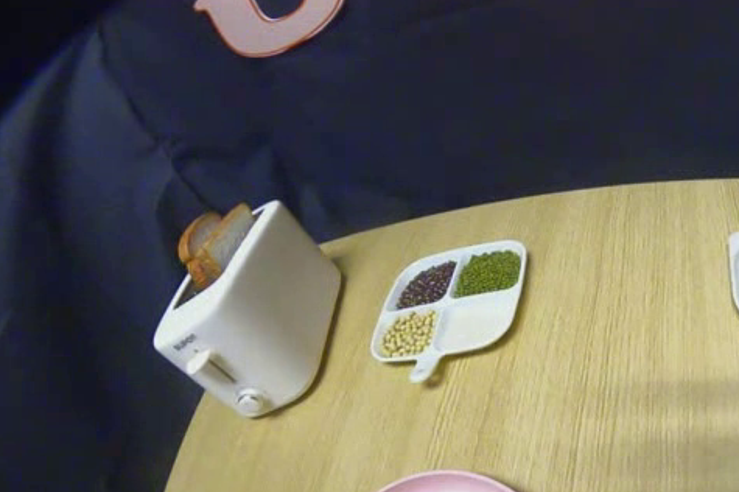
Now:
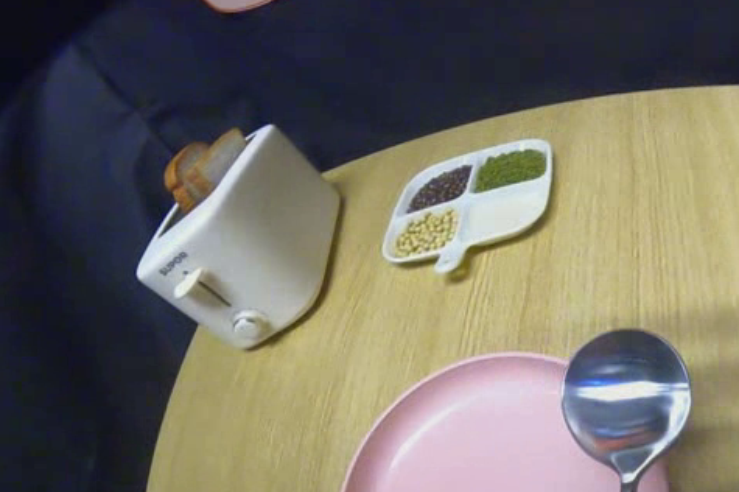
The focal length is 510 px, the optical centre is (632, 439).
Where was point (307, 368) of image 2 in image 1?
[301, 446]
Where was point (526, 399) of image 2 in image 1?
out of view
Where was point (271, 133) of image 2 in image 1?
[276, 210]
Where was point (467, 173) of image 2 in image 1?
[451, 272]
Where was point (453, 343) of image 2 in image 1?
[422, 446]
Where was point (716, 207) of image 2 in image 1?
[666, 329]
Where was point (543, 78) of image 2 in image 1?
[540, 163]
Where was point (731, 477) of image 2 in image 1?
out of view
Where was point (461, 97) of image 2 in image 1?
[463, 175]
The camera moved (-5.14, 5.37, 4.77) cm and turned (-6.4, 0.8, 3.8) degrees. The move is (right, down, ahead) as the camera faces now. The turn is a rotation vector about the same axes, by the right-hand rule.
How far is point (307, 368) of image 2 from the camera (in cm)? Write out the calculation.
In image 1: (301, 446)
Lens distortion: too large to triangulate
Depth ≈ 37.0 cm
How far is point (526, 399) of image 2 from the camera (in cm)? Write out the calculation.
In image 1: out of view, so can't triangulate
Depth ≈ 30.7 cm
